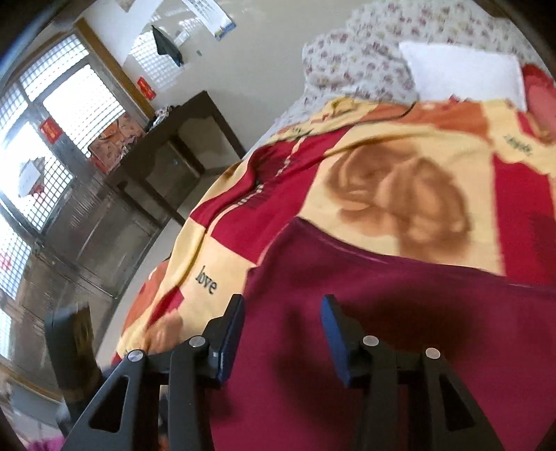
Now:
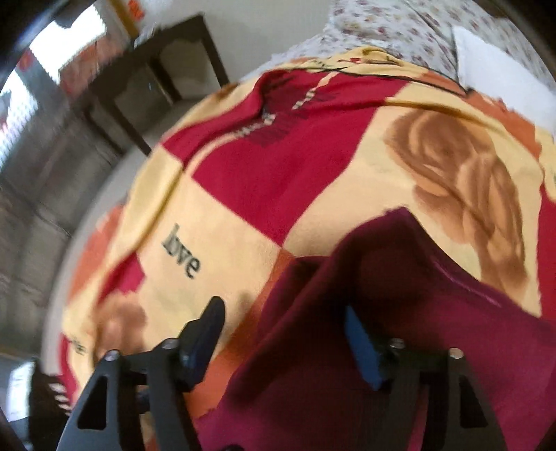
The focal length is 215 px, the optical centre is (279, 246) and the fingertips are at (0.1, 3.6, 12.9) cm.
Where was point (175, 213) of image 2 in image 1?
[202, 258]
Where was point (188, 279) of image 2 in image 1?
[210, 295]
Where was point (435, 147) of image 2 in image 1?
[360, 175]
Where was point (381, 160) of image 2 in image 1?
[320, 199]
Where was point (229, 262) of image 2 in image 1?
[232, 279]
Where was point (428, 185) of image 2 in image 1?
[352, 205]
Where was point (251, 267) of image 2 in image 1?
[243, 280]
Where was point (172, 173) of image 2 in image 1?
[199, 235]
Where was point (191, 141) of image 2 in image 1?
[209, 212]
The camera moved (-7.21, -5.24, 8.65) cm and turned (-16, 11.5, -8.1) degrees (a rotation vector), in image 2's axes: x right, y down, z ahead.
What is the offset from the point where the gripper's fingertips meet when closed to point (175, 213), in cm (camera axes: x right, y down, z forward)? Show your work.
Match in image 1: (202, 258)
Lens distortion: too large to triangulate
Depth ≈ 19.1 cm
Right of the camera ≈ -10.1 cm
Down from the camera ≈ -3.2 cm
From the fingertips = (right, down, depth) - fingertips = (-10.1, -3.2, 19.1) - (0.1, 3.6, 12.9) = (-10.2, -6.8, 6.2) cm
Is that point where the fingertips would close? no
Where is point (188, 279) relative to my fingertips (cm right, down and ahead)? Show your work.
Match in image 1: (210, 295)
Lens distortion: small
With the camera's turn undone = (210, 295) rotated by (16, -11.5, 8.1) degrees = (158, 222)
Parallax in y = 222 - 279 = -57 px
Pixels from centre = 222 - 246 = -24 px
Depth = (focal length * move down - pixels from centre * move ahead) / parallax = (215 * (-5.24) - (-24) * 8.65) / (-57) = (-1126.6 - (-207.6)) / (-57) = -919 / (-57) = 16.1 cm
Right of the camera ≈ -7.4 cm
Down from the camera ≈ 2.7 cm
From the fingertips = (right, down, depth) - fingertips = (-7.4, 2.7, 16.1) - (0.1, 3.6, 12.9) = (-7.5, -0.9, 3.2) cm
Is that point where the fingertips would close? no
